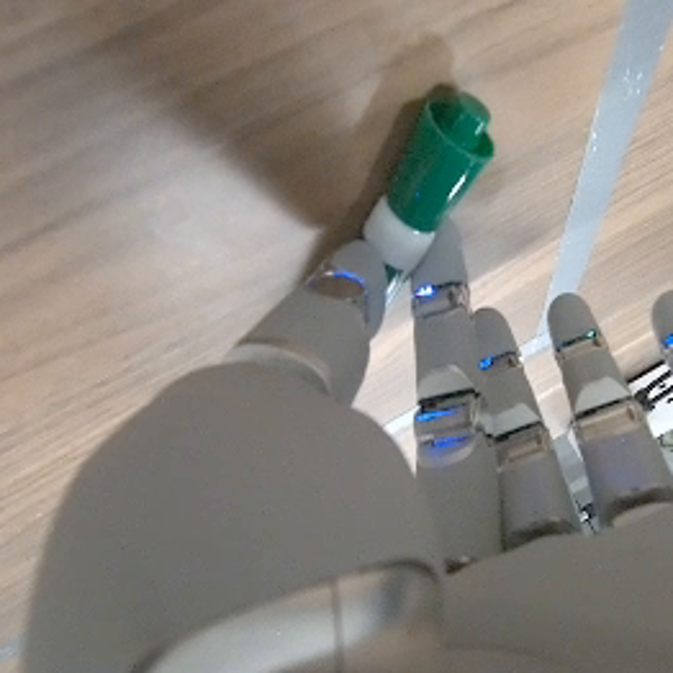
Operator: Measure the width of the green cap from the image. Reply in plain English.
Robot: Around 1.6 centimetres, I'd say.
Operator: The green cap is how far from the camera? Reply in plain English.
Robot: Estimated at 12.4 centimetres.
